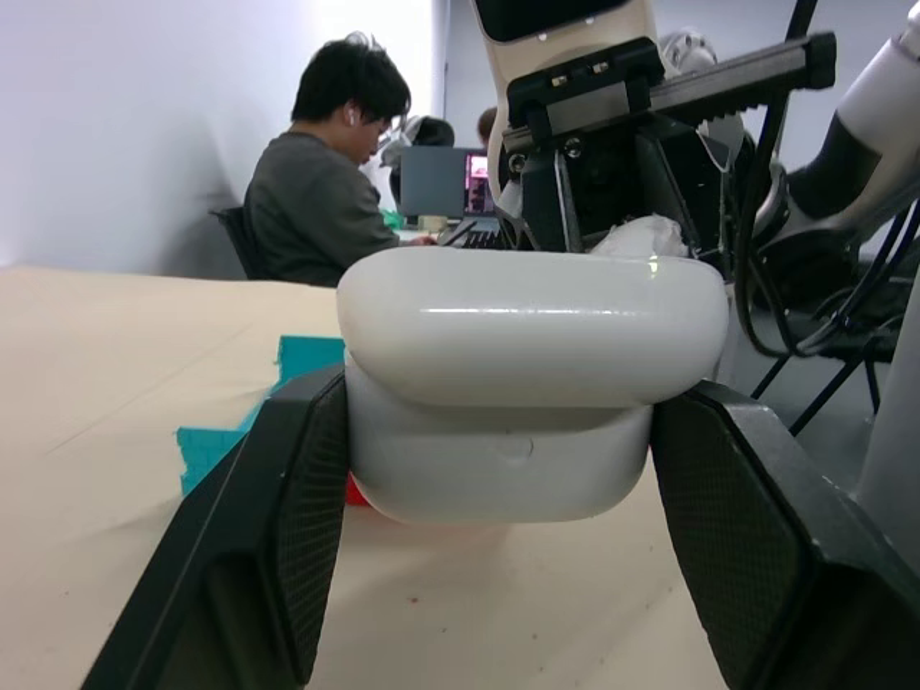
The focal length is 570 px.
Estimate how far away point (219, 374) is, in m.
0.447
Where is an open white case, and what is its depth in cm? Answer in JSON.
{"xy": [534, 380], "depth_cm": 7.7}
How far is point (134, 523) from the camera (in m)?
0.261
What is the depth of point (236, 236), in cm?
100.5
